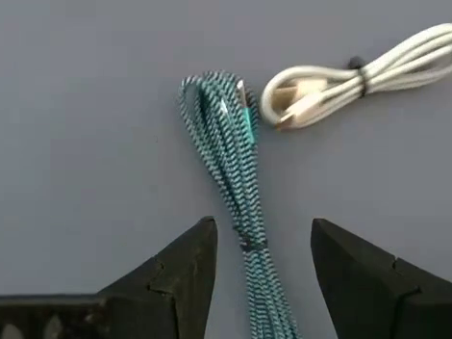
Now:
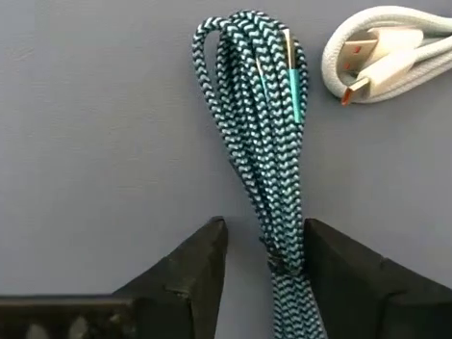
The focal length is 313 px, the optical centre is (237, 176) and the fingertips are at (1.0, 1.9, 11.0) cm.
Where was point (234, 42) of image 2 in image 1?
[206, 92]
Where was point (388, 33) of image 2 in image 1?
[303, 81]
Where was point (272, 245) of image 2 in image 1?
[242, 230]
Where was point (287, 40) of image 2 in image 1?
[241, 88]
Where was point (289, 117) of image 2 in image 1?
[247, 139]
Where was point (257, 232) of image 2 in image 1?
[230, 222]
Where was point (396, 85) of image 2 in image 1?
[312, 116]
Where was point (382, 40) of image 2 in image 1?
[300, 87]
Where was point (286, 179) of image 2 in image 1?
[248, 182]
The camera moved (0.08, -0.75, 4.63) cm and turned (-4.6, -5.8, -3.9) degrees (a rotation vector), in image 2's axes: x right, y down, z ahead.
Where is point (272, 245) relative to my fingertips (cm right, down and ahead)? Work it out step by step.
Match in image 1: (242, 230)
Lens distortion: small
Without the rotation = (242, 230) rotated by (4.6, 5.8, 3.9) degrees = (271, 206)
Parallax in y = 206 - 245 = -39 px
Pixels from centre = 206 - 176 = 30 px
Depth = (focal length * move down - pixels from centre * move ahead) / parallax = (313 * (-0.75) - 30 * 4.63) / (-39) = (-234.75 - 138.9) / (-39) = -373.65 / (-39) = 9.6 cm
Right of the camera = (x - centre x) * depth / focal length = (272 - 237) * 9.6 / 313 = 1.1 cm
Down from the camera = (y - centre y) * depth / focal length = (245 - 176) * 9.6 / 313 = 2.1 cm
Offset = (right, down, depth) - fingertips = (1.1, 2.1, 9.6) - (1.0, 1.9, 11.0) = (0.1, 0.2, -1.4) cm
Would the fingertips close on that exact spot? yes
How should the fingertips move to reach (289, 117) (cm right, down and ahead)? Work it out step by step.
Match in image 1: (247, 139)
Lens distortion: small
Without the rotation = (247, 139) rotated by (4.6, 5.8, 3.9) degrees = (283, 115)
Parallax in x = 283 - 289 = -6 px, too small to triangulate
Depth ~ 9.1 cm
Right of the camera = (x - centre x) * depth / focal length = (289 - 237) * 9.1 / 313 = 1.5 cm
Down from the camera = (y - centre y) * depth / focal length = (117 - 176) * 9.1 / 313 = -1.7 cm
Offset = (right, down, depth) - fingertips = (1.5, -1.7, 9.1) - (1.0, 1.9, 11.0) = (0.5, -3.6, -1.9) cm
Would the fingertips close on that exact spot? no
